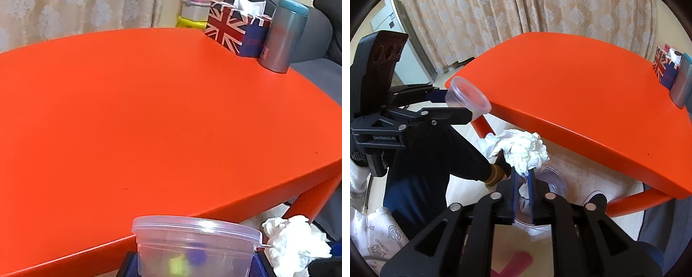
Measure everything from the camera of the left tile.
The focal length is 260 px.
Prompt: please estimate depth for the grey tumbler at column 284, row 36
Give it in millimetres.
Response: 449

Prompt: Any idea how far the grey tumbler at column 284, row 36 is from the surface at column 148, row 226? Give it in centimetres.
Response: 48.7

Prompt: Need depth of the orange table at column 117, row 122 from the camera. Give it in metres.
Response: 0.292

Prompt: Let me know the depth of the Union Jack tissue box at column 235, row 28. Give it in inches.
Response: 20.4

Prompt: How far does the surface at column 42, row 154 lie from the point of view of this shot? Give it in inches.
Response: 9.5

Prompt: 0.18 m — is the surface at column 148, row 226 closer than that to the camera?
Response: yes

